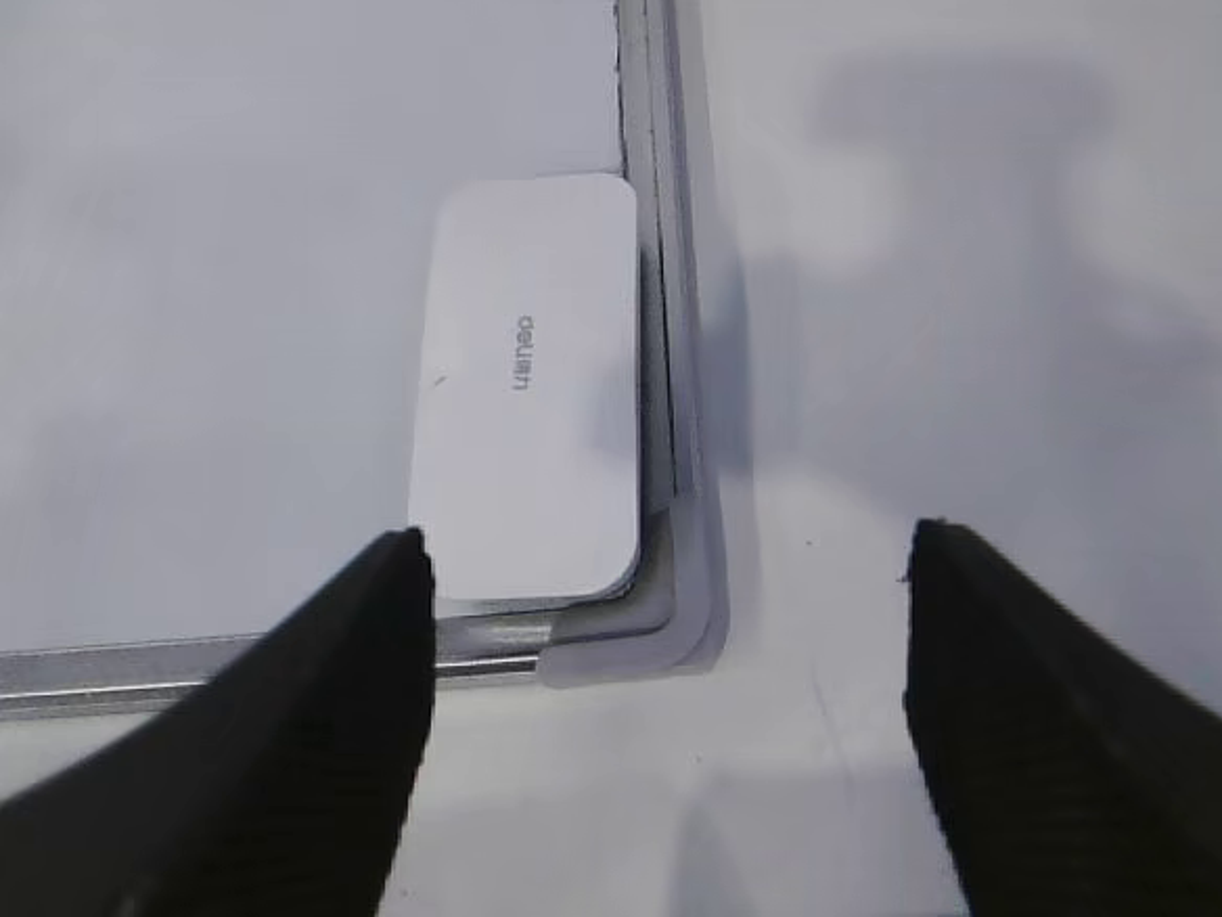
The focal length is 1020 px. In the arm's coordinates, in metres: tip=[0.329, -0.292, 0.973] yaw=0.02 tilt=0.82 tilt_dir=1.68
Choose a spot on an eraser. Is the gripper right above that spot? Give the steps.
Eraser: pixel (530, 390)
Spot straight below the gripper: (719, 709)
Error right in the picture ~ -0.047 m
Error up in the picture ~ 0.083 m
Picture right, in the arm's axes = (cos(yaw), sin(yaw)) = (cos(0.02), sin(0.02)) = (1.000, 0.020)
Picture up, in the arm's axes = (-sin(yaw), cos(yaw)) = (-0.020, 1.000)
Move = error right * picture right + error up * picture up = -0.047 * (1.000, 0.020) + 0.083 * (-0.020, 1.000) = (-0.049, 0.082) m
Goal = tip + move = (0.329, -0.292) + (-0.049, 0.082) = (0.280, -0.210) m
Length of the move = sqrt((-0.049)**2 + 0.082**2) = 0.096 m
Lined up (within 0.02 m)? 0.096 >= 0.02, so no
